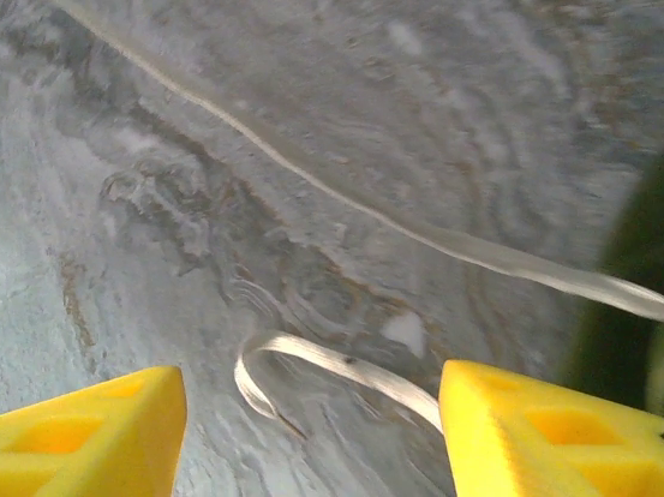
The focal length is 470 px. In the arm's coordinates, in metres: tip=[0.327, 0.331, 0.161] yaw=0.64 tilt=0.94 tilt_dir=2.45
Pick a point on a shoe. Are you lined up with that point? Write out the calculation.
Shoe: pixel (650, 269)
Where the gripper would land if it went straight down: (407, 416)
Offset right in the picture ≈ 0.100 m
Offset up in the picture ≈ 0.045 m
Picture right, in the arm's axes = (cos(yaw), sin(yaw)) = (cos(0.64), sin(0.64)) = (0.802, 0.597)
Picture up, in the arm's axes = (-sin(yaw), cos(yaw)) = (-0.597, 0.802)
Move = offset right × picture right + offset up × picture up = 0.100 × (0.802, 0.597) + 0.045 × (-0.597, 0.802) = (0.053, 0.096) m
Target = tip + move = (0.327, 0.331) + (0.053, 0.096) = (0.380, 0.427) m
Length of the move = √(0.053² + 0.096²) = 0.110 m
Lined up (within 0.02 m)? 0.110 ≥ 0.02, so no
